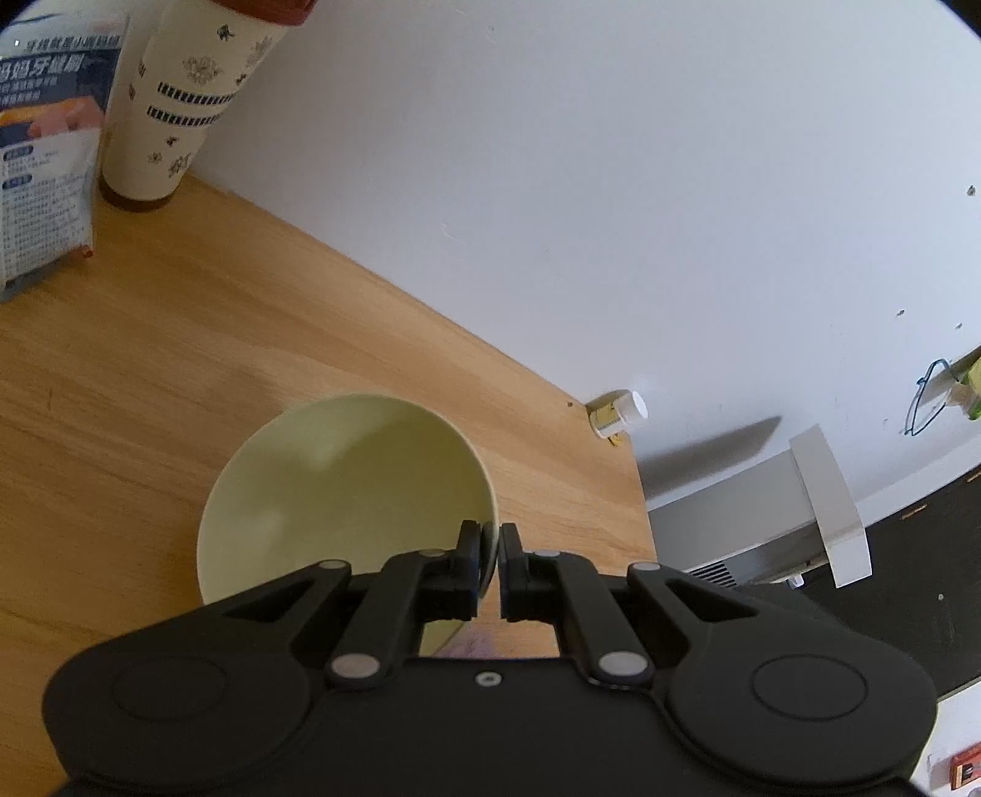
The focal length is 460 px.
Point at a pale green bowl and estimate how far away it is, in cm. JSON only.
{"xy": [344, 497], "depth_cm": 17.0}
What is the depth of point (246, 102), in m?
0.236
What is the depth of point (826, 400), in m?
0.649
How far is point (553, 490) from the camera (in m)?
0.461
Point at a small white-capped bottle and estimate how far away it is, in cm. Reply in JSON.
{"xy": [617, 414], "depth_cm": 57.1}
